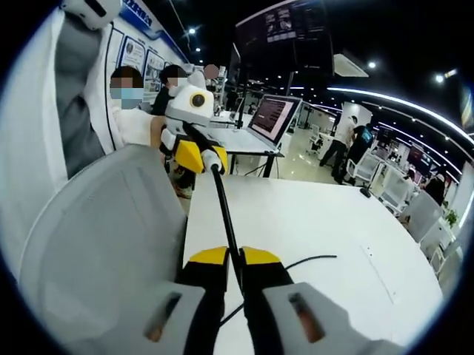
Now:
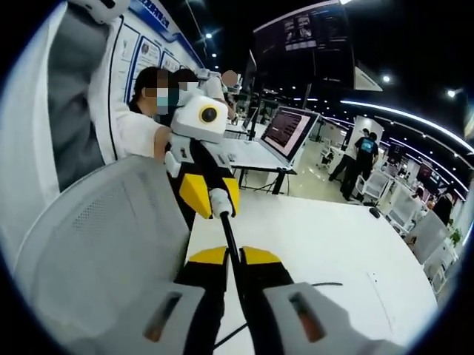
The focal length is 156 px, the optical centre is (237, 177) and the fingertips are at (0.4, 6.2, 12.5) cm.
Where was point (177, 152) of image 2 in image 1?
[172, 129]
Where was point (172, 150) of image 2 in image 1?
[168, 128]
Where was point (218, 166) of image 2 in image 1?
[207, 139]
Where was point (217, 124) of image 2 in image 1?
[205, 109]
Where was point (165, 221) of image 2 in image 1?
[162, 206]
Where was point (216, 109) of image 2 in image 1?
[204, 95]
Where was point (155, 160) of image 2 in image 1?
[152, 148]
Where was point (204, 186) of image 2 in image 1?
[196, 148]
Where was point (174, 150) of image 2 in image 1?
[169, 128]
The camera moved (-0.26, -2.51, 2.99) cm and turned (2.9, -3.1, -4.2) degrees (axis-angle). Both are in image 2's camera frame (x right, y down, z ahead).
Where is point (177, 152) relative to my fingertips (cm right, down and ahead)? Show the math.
In image 1: (172, 129)
Lens distortion: too large to triangulate
Depth ≈ 17.0 cm
Right of the camera ≈ -7.0 cm
Down from the camera ≈ -2.9 cm
Offset = (right, down, depth) - fingertips = (-7.0, -2.9, 17.0) - (0.4, 6.2, 12.5) = (-7.4, -9.1, 4.5) cm
Would closing now pinch that exact spot? no
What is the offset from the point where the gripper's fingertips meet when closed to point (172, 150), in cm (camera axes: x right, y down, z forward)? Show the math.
In image 1: (168, 128)
Lens distortion: too large to triangulate
Depth ≈ 17.0 cm
Right of the camera ≈ -7.6 cm
Down from the camera ≈ -3.2 cm
Offset = (right, down, depth) - fingertips = (-7.6, -3.2, 17.0) - (0.4, 6.2, 12.5) = (-8.0, -9.4, 4.5) cm
Would closing now pinch that exact spot? no
